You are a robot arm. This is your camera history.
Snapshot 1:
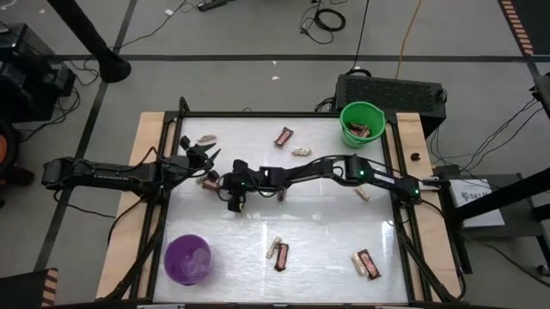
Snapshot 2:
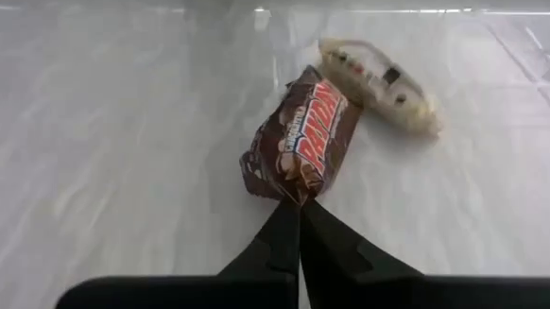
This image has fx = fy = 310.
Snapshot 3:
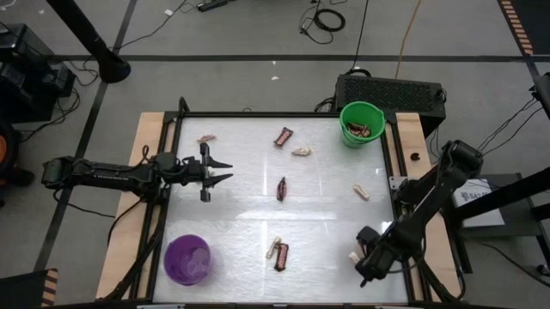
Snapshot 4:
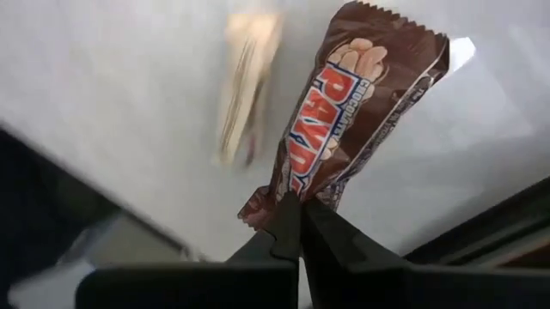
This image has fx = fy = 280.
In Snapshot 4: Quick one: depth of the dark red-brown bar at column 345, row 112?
About 0.092 m.
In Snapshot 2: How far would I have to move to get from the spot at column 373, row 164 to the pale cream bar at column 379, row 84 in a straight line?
About 0.040 m.
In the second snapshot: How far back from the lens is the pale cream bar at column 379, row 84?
About 0.147 m.
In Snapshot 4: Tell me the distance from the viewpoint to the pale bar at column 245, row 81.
About 0.130 m.
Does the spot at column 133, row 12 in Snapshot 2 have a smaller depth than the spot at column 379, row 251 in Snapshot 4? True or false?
False.
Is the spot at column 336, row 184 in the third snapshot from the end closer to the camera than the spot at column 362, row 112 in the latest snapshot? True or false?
False.
